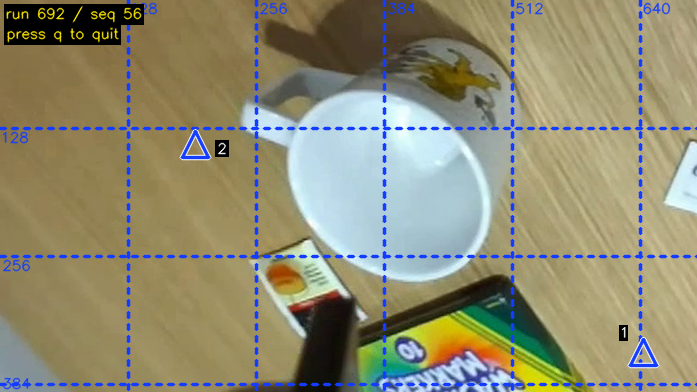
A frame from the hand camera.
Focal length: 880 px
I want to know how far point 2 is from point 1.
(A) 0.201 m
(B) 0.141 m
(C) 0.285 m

C

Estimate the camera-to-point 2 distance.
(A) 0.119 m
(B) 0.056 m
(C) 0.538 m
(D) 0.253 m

C

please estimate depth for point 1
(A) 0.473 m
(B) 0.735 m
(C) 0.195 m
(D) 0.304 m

A

